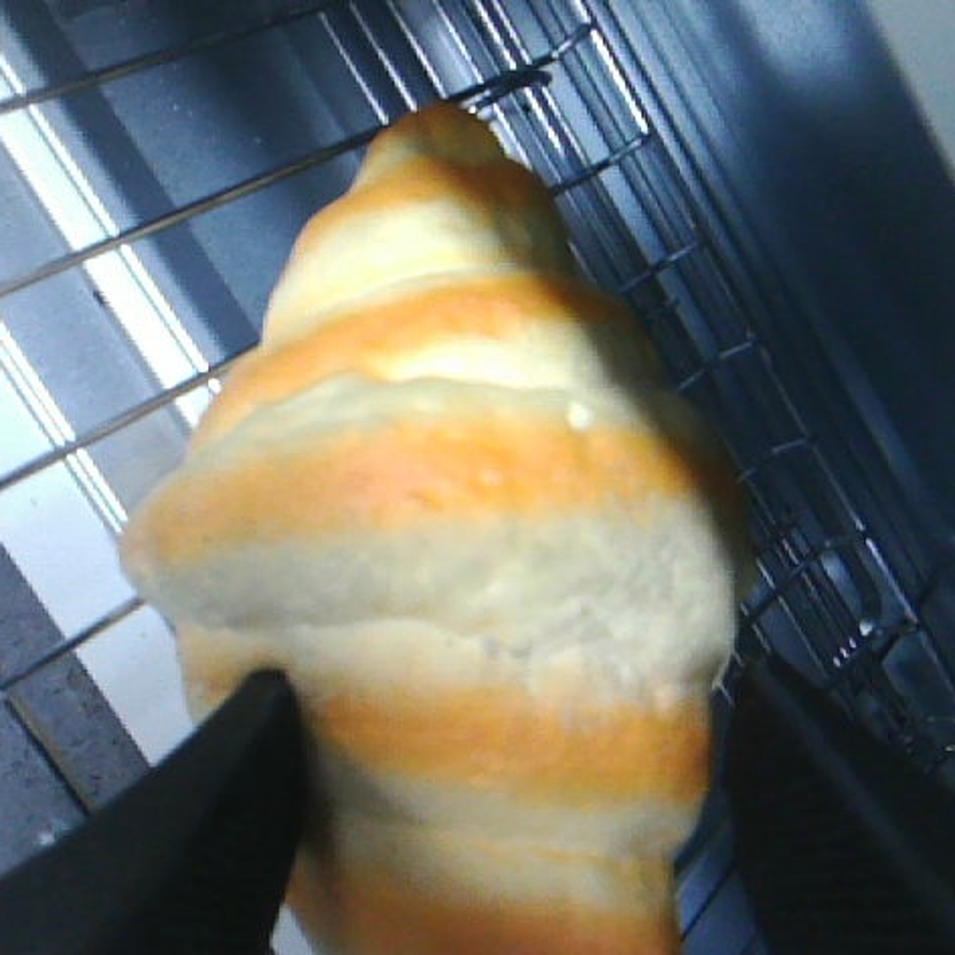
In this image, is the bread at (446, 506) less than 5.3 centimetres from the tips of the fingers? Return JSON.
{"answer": true}

